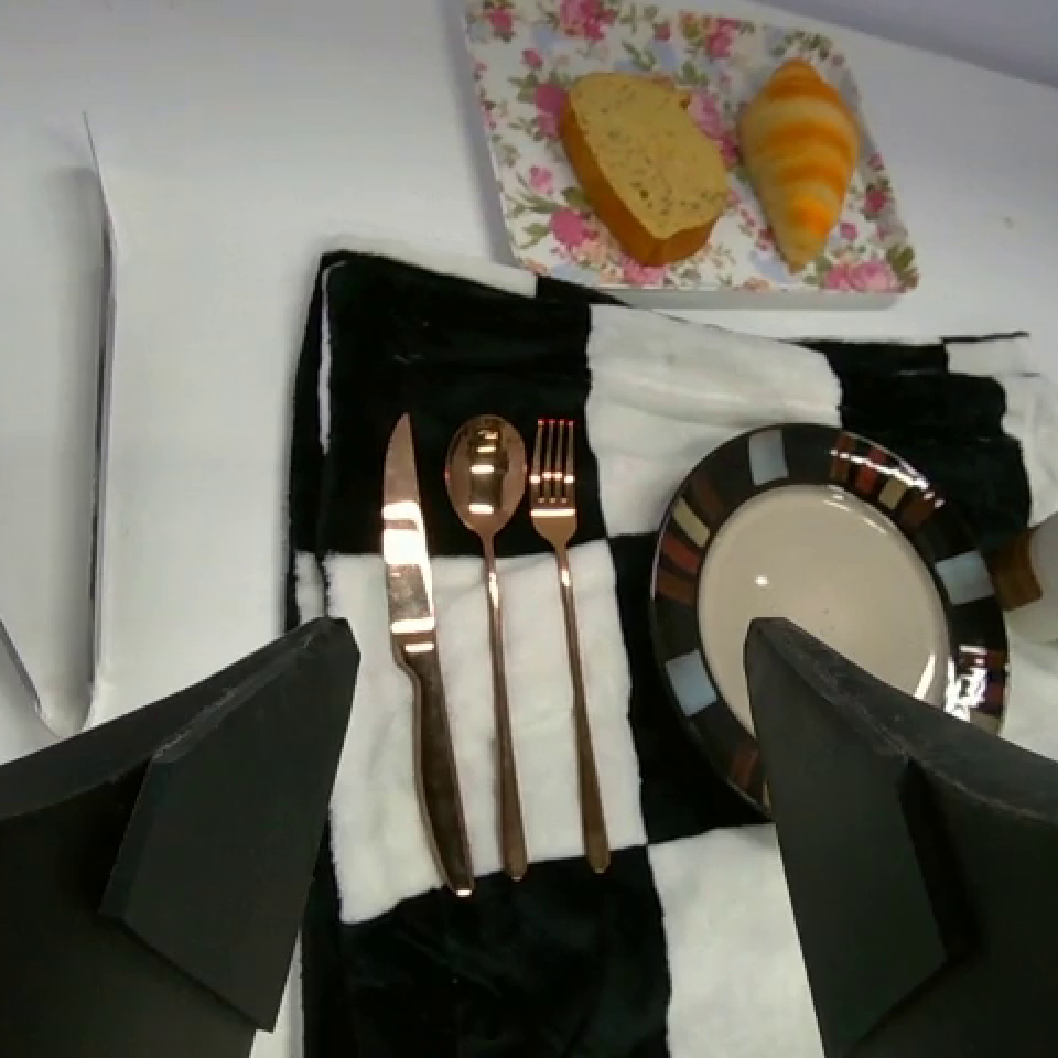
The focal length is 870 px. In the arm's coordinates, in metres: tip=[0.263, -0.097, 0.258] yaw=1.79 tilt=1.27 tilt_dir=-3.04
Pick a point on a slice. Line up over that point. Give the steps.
Slice: pixel (649, 170)
Going straight down, the gripper lands at: (364, 769)
Gap right in the picture ≈ 0.133 m
Gap up in the picture ≈ 0.343 m
Picture right, in the arm's axes = (cos(yaw), sin(yaw)) = (cos(1.79), sin(1.79)) = (-0.217, 0.976)
Picture up, in the arm's axes = (-sin(yaw), cos(yaw)) = (-0.976, -0.217)
Move = gap right × picture right + gap up × picture up = 0.133 × (-0.217, 0.976) + 0.343 × (-0.976, -0.217) = (-0.364, 0.055) m
Target = tip + move = (0.263, -0.097) + (-0.364, 0.055) = (-0.101, -0.042) m
Distance to move = √((-0.364)² + 0.055²) = 0.368 m
Lined up before moving (within 0.02 m)? 0.368 ≥ 0.02, so no
